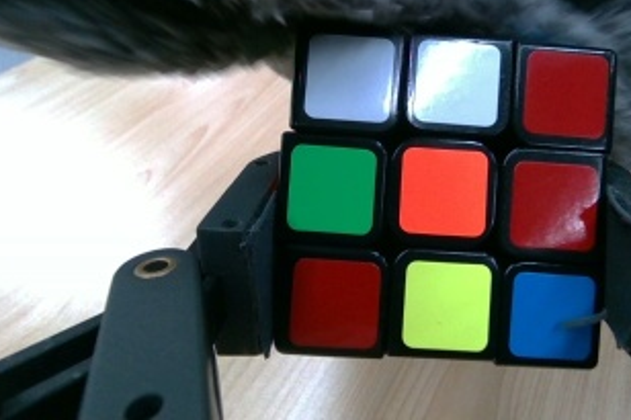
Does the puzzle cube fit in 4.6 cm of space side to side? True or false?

False

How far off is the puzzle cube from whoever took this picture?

8.3 cm

